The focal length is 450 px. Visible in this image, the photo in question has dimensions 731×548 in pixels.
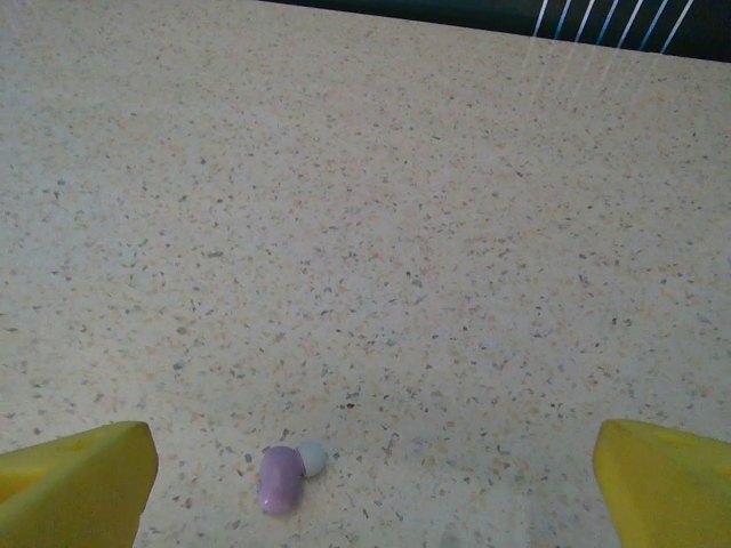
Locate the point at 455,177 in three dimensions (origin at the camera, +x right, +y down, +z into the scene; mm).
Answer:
(52, -60, 265)

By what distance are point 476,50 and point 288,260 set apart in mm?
256

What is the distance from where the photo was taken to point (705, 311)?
0.705ft

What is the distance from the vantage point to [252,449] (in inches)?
6.65

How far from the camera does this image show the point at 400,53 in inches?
13.81

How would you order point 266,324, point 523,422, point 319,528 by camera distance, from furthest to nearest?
point 266,324 → point 523,422 → point 319,528

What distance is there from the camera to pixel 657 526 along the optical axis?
0.245 feet

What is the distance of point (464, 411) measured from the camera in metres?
0.181

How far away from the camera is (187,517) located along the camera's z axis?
0.506 ft

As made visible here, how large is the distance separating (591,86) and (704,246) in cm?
15.8

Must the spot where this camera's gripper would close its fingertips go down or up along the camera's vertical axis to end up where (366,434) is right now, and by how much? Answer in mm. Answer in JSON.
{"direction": "down", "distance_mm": 26}

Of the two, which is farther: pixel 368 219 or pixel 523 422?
pixel 368 219

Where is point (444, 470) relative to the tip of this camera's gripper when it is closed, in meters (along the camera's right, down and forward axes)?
(0.028, 0.038, 0.074)

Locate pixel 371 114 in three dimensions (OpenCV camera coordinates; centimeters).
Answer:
(0.3, -11.0, 30.0)

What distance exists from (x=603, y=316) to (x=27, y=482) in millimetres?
218

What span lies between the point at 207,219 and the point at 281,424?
120 millimetres

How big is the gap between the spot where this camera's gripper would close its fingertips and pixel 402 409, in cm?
9.0

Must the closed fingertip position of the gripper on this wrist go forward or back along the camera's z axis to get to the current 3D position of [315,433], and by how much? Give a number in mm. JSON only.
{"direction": "forward", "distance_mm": 80}

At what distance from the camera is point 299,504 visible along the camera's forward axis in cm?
15.8

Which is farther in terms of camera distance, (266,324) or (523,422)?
(266,324)

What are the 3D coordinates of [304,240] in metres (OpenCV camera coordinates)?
(-0.032, -0.020, 0.231)

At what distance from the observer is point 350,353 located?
194 mm

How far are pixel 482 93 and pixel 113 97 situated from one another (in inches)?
10.09

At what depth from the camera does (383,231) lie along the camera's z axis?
0.779 ft

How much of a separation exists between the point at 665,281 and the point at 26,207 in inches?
13.25

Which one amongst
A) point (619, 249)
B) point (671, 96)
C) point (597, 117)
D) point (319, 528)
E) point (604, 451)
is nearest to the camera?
point (604, 451)

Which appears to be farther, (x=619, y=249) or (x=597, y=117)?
(x=597, y=117)
